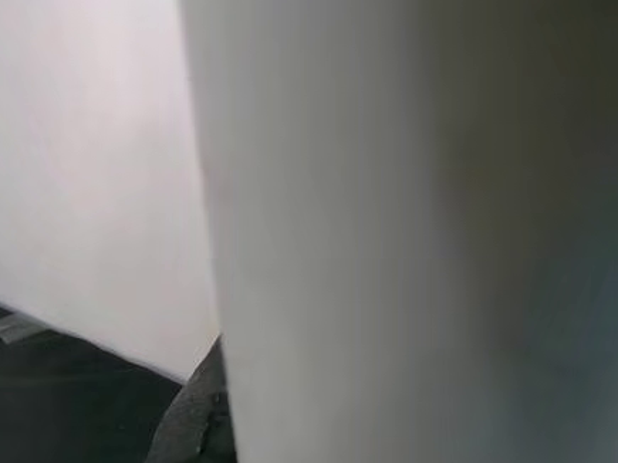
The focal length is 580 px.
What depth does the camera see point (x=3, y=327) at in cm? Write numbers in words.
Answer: fifty-eight centimetres
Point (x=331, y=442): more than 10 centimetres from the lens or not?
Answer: nope
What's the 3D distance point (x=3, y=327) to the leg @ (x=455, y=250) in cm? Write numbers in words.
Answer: sixty-two centimetres
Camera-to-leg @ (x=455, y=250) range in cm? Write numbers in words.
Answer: five centimetres
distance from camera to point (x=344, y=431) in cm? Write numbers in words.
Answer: six centimetres
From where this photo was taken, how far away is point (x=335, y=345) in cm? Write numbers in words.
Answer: six centimetres
